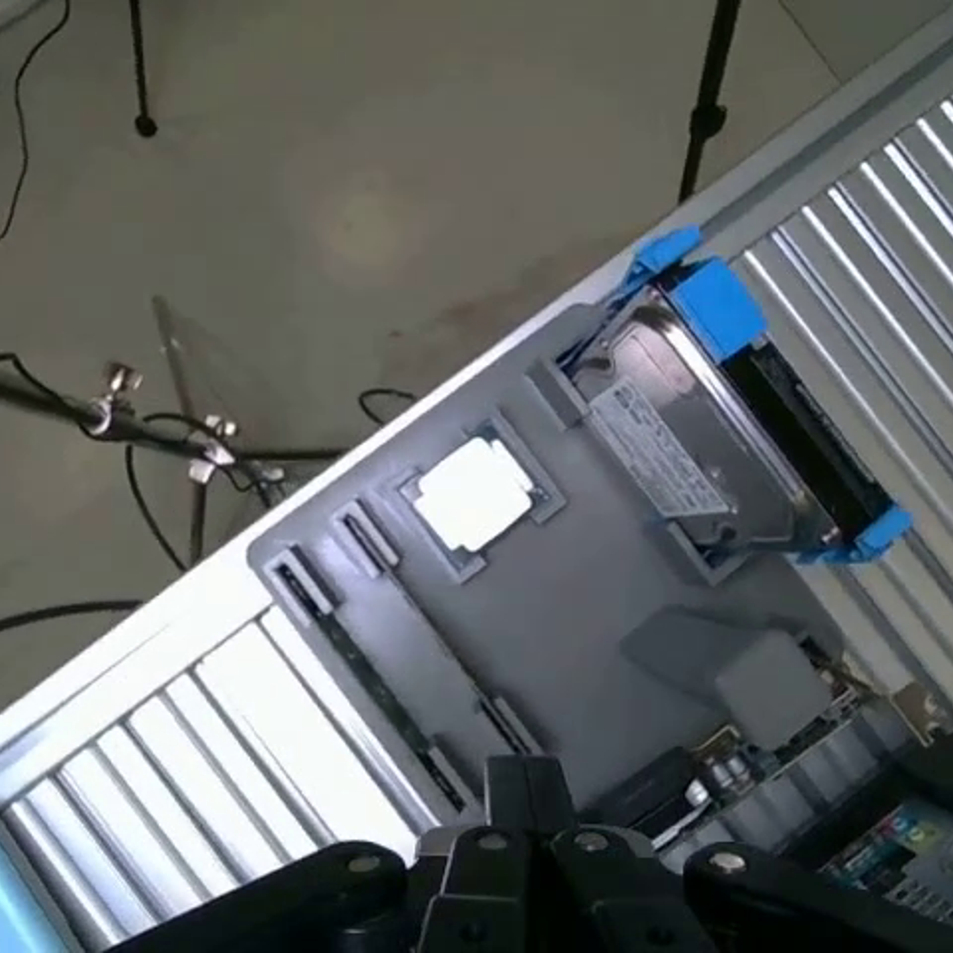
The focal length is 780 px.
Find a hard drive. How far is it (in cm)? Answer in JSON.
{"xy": [680, 445], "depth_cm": 28.2}
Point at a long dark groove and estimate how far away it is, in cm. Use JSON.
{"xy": [372, 676], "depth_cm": 35.9}
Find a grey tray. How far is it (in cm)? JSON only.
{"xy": [620, 636], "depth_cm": 37.4}
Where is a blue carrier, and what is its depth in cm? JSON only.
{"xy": [723, 304], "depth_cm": 23.0}
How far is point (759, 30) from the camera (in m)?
1.33
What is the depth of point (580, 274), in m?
1.27
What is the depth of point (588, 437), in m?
0.38
